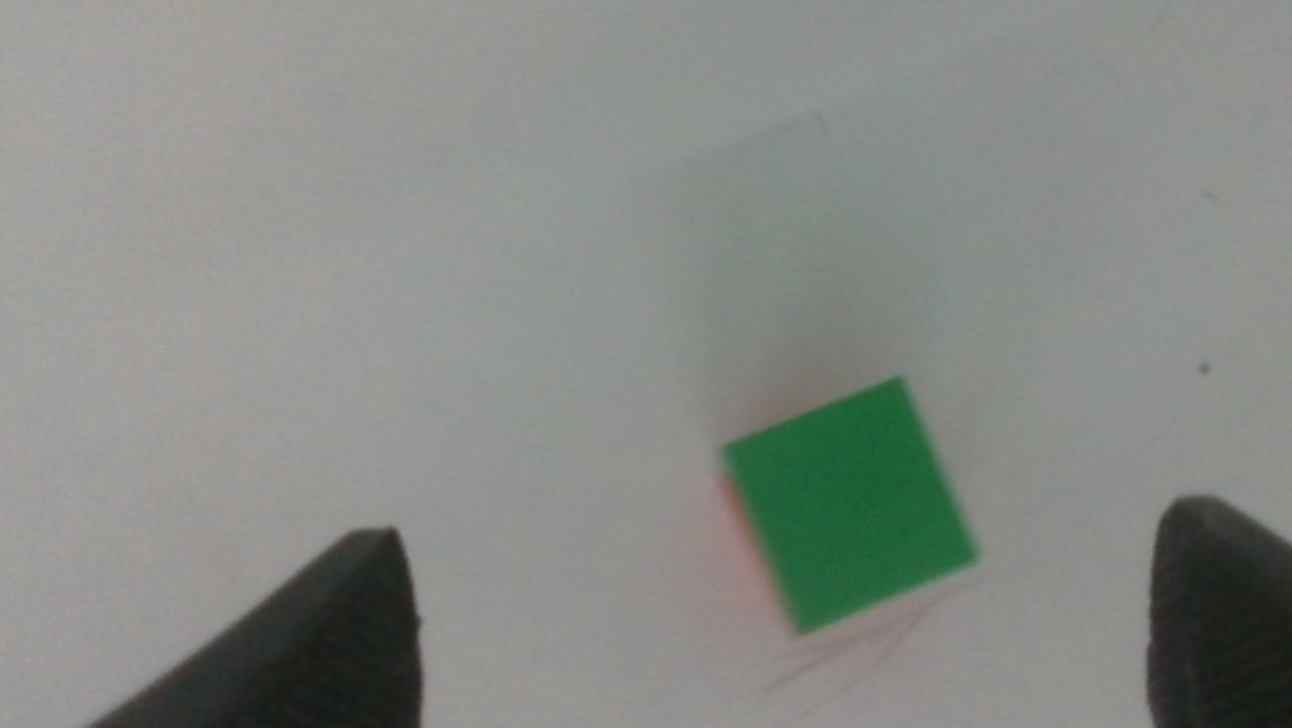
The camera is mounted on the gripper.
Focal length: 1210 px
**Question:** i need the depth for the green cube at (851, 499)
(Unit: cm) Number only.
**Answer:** 28.5

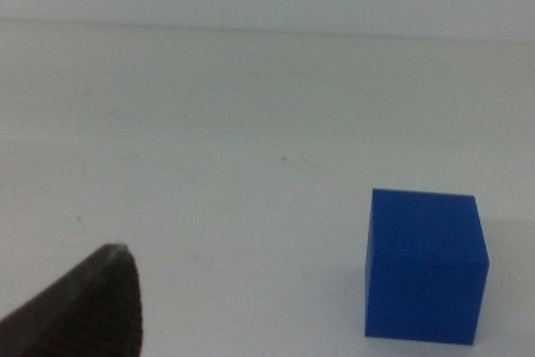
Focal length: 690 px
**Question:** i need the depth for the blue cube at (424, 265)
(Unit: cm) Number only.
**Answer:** 28.8

